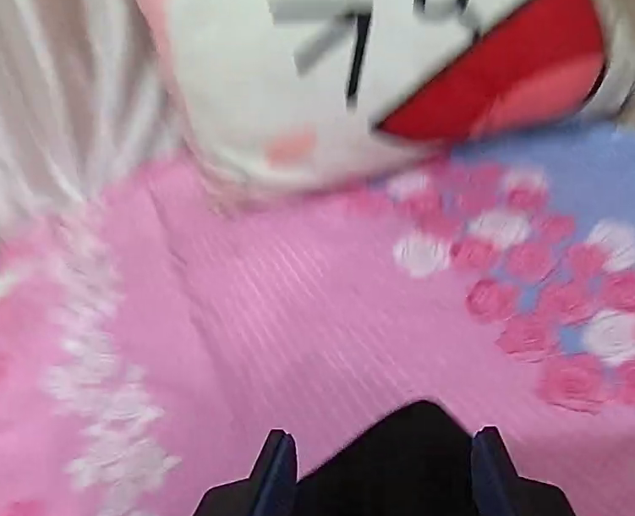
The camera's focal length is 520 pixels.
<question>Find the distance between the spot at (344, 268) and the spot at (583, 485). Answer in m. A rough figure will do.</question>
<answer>Approximately 0.18 m</answer>
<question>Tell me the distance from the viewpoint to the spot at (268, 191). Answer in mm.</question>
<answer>Approximately 324 mm</answer>
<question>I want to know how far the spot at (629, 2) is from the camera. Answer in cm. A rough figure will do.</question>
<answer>Approximately 26 cm</answer>
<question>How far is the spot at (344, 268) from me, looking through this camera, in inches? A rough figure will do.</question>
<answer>Approximately 12 in</answer>
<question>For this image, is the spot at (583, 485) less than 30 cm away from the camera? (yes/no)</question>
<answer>Yes</answer>
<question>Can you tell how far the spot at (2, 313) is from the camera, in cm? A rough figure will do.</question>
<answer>Approximately 37 cm</answer>
